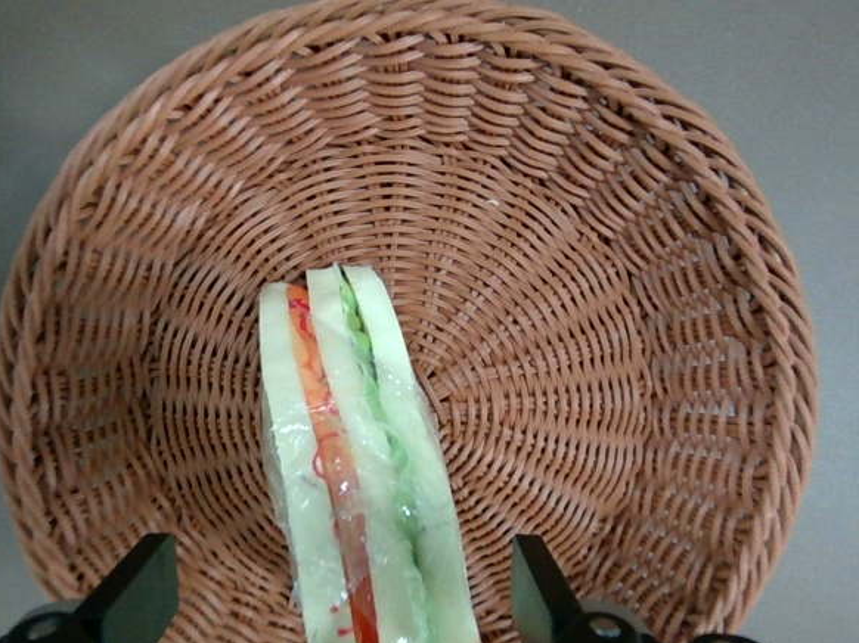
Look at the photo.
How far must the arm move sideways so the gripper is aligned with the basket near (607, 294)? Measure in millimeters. right: 103mm
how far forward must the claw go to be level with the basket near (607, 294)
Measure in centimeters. roughly 8.6cm
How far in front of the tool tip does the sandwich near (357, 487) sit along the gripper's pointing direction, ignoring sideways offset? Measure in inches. roughly 0.3in
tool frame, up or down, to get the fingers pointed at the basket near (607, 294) up
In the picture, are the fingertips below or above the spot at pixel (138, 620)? above
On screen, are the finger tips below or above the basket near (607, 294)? below
